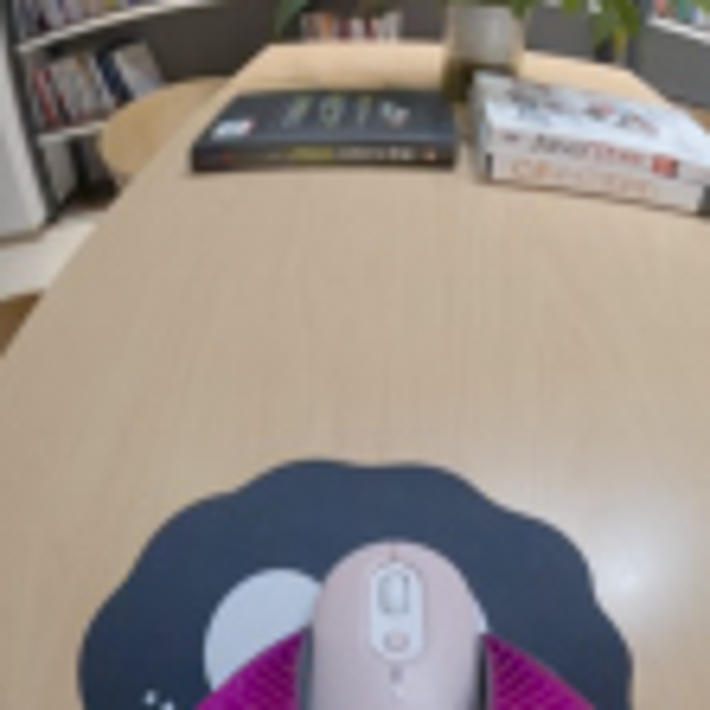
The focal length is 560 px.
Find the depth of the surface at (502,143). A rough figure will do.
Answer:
about 18 inches
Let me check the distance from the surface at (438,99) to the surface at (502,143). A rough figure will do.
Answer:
about 6 inches
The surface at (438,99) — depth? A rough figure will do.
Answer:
about 22 inches
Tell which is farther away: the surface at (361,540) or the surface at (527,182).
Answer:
the surface at (527,182)
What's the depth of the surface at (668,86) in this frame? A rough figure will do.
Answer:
about 72 inches
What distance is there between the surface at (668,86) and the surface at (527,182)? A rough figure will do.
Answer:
about 79 inches
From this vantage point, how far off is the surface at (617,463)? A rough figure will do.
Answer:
about 10 inches
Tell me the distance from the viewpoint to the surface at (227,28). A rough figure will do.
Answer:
about 74 inches
